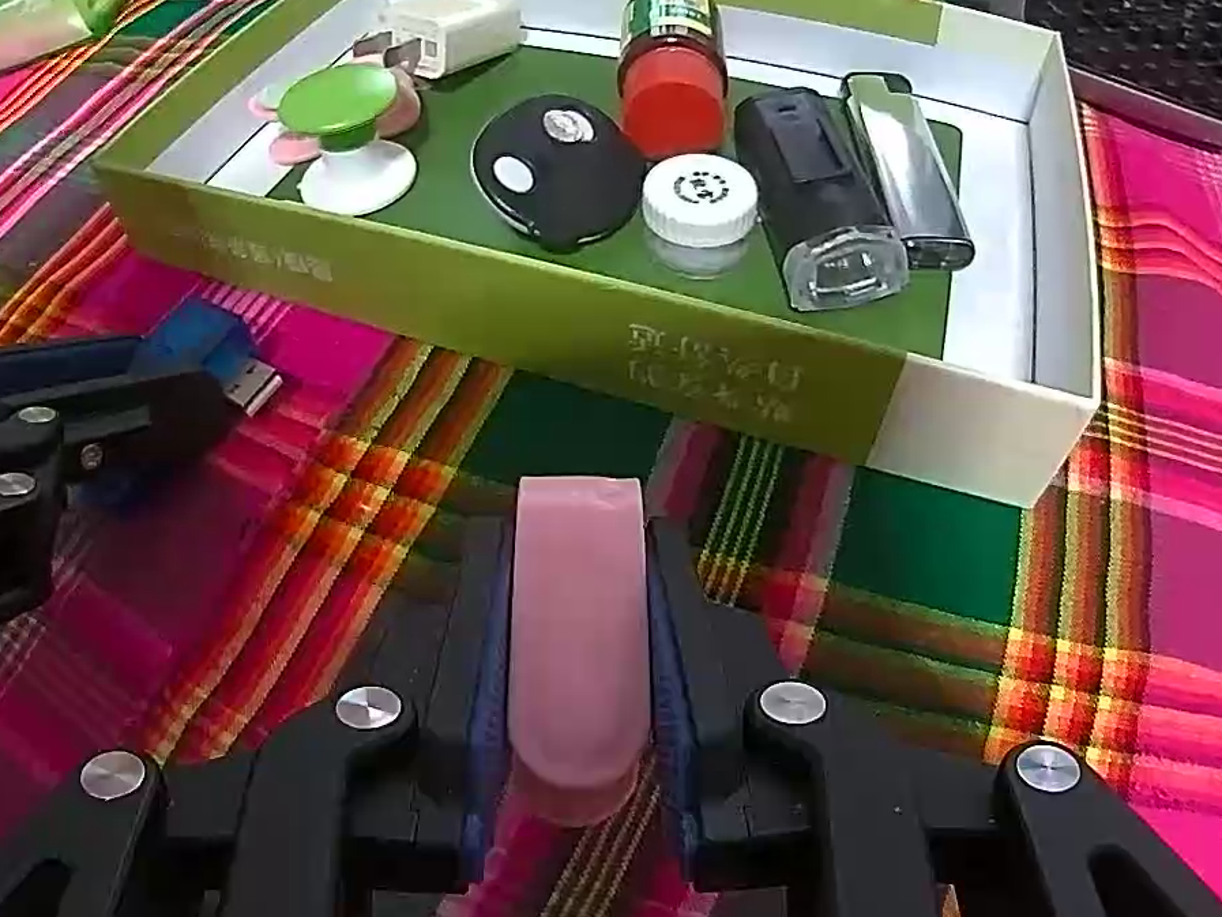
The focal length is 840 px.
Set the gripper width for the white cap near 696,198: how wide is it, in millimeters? 26 millimeters
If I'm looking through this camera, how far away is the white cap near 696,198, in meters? 0.186 meters
